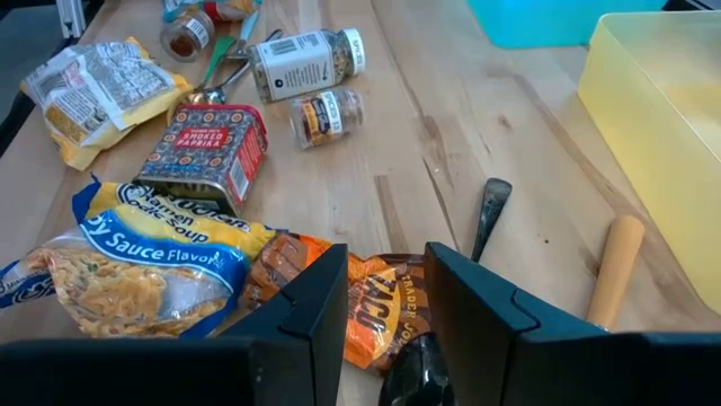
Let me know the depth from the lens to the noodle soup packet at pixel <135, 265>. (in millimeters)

192

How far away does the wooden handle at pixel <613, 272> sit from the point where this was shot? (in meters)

0.224

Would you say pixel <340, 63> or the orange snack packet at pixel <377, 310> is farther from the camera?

pixel <340, 63>

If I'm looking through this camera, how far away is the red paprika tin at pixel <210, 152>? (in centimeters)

25.2

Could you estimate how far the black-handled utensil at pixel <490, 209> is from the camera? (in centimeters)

26.4

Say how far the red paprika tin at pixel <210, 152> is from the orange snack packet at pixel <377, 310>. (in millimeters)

154

